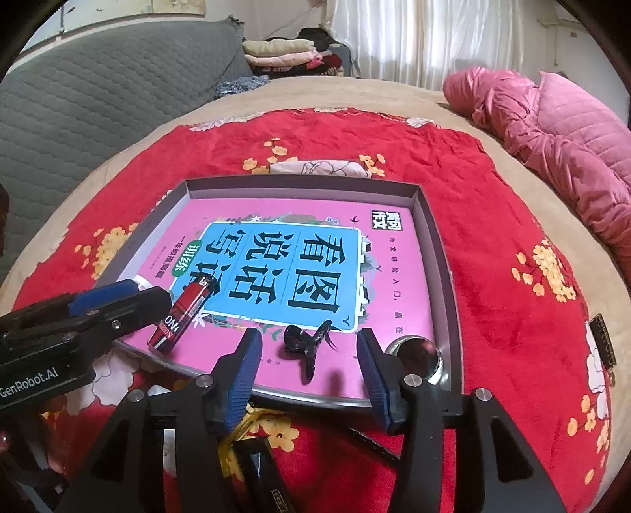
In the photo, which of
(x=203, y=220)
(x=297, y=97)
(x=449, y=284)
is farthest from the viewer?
(x=297, y=97)

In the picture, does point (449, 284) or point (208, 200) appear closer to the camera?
point (449, 284)

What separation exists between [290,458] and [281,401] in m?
0.051

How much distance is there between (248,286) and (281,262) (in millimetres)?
37

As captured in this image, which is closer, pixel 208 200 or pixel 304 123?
pixel 208 200

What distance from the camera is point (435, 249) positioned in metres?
0.185

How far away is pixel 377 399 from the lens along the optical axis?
78mm

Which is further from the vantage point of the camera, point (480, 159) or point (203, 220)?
point (480, 159)

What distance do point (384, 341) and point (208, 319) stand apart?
133 millimetres

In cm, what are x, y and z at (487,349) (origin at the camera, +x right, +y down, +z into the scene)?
(14.4, 6.4, 15.2)

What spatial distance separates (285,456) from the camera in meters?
0.118

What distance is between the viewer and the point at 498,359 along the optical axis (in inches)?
5.72

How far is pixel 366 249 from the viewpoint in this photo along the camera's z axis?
21.8cm

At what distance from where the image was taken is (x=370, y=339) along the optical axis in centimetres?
10.4

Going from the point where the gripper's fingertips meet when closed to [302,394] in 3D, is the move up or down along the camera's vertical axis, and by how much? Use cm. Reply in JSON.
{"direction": "down", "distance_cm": 4.0}

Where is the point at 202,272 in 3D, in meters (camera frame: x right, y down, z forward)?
(-0.094, 0.002, 0.195)

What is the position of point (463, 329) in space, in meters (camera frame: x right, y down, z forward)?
(0.123, 0.047, 0.165)

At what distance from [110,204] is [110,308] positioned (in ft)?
1.200

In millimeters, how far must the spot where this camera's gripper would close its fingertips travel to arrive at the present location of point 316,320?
44

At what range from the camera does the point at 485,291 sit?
181mm

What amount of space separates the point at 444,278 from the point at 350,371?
96 millimetres

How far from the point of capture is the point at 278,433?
0.128 metres

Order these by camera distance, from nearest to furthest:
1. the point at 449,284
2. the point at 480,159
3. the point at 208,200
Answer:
the point at 449,284 < the point at 208,200 < the point at 480,159

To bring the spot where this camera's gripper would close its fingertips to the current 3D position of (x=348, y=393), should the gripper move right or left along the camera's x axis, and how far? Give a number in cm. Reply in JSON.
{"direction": "right", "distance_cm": 2.2}

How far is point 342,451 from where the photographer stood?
0.118 m

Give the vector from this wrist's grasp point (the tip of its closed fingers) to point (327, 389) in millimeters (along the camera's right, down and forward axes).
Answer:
(9, 38, 10)

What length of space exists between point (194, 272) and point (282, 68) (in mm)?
1781
